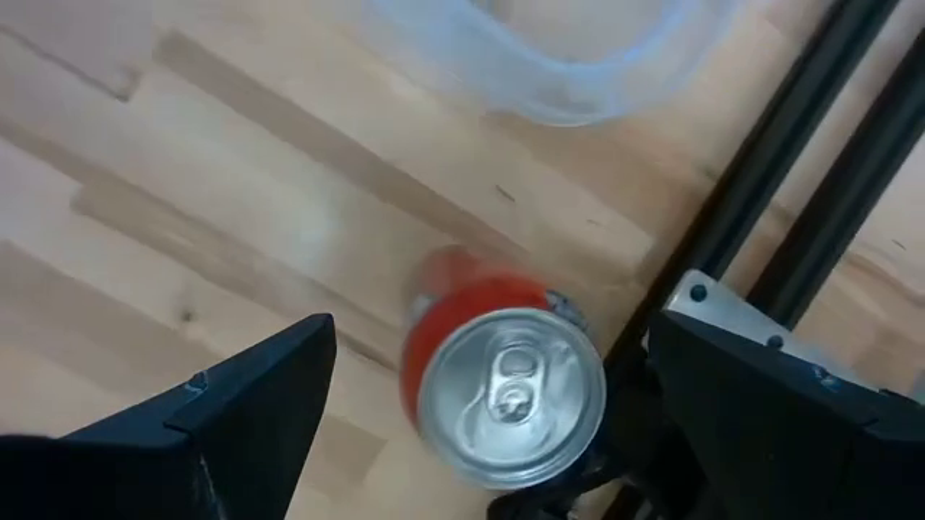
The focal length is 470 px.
From the camera's perspective, if the gripper moves sideways to knock the black frame rail at 844,192 aside, is the gripper side farthest from the black frame rail at 844,192 its left or right?
left
If I put my fingers on the left side of the black frame rail at 844,192, from the camera's view, are they between the black frame rail at 844,192 and the red soda can at 505,383?
yes
By the rule that equal-sized things look smaller with distance, which of two equal-sized objects at these positions would seem largest, the black frame rail at 844,192 or the red soda can at 505,383?
the red soda can
